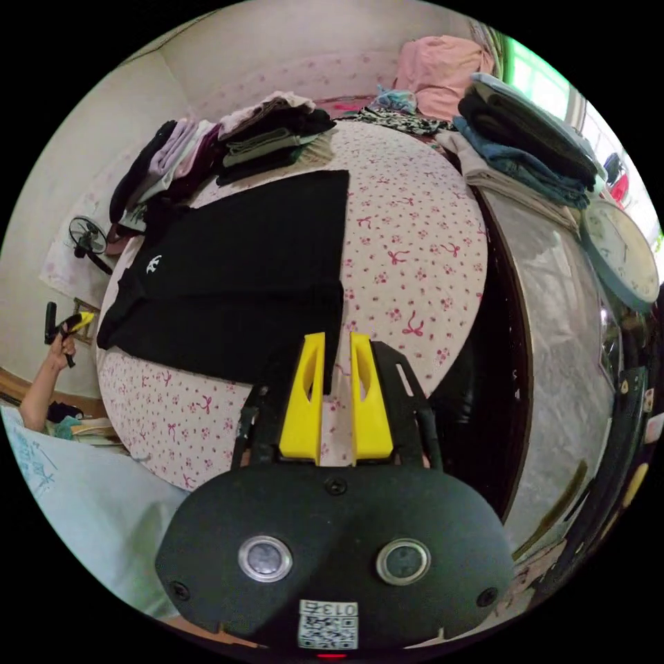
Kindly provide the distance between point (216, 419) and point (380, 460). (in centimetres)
26.2 centimetres.

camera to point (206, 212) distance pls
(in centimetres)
38.6 centimetres.

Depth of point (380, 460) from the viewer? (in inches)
2.3 inches.

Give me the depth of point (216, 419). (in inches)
9.1 inches.

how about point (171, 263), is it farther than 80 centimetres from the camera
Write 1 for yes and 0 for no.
0

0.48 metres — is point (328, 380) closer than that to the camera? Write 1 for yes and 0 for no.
1

